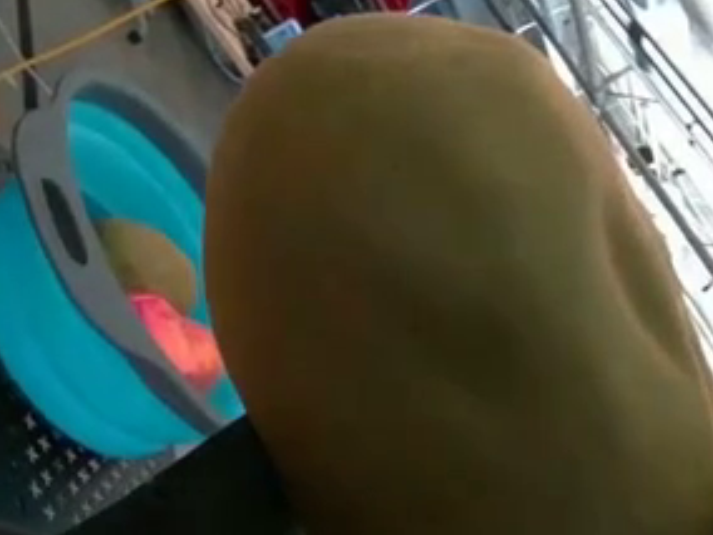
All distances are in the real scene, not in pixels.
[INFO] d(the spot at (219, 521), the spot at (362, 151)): 3 cm
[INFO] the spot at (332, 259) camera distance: 8 cm
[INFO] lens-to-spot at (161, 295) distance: 41 cm
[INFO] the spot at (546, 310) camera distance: 7 cm
